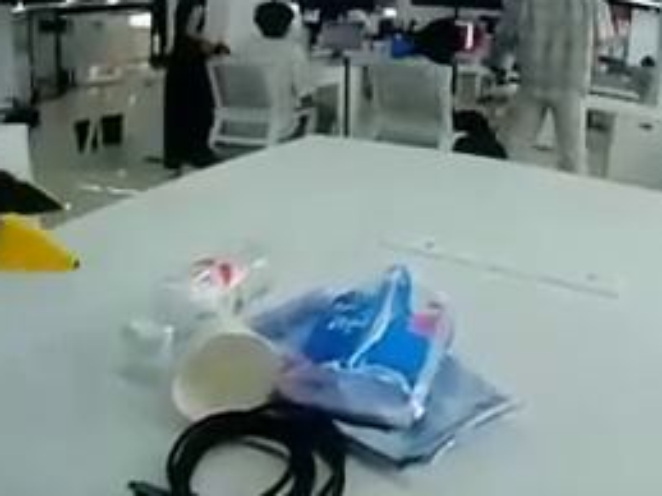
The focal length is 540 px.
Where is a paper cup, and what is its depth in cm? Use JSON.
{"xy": [231, 364], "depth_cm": 35.6}
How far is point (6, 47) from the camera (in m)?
4.602
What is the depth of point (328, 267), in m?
0.599
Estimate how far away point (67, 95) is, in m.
4.754
